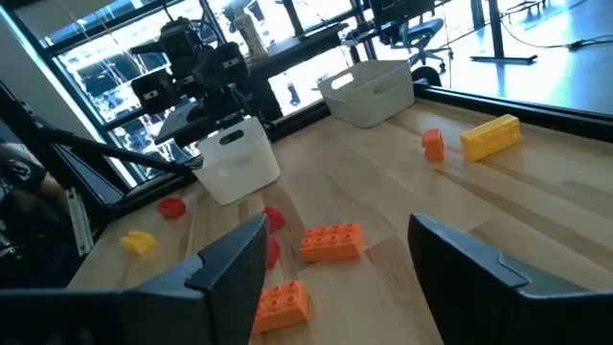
[request] Quick check: the yellow block at (496, 134) wider than 6.1 cm? Yes or no?
[reply] No.
[request] How far does the yellow block at (496, 134) extend at its longest?
[reply] About 6.7 cm.
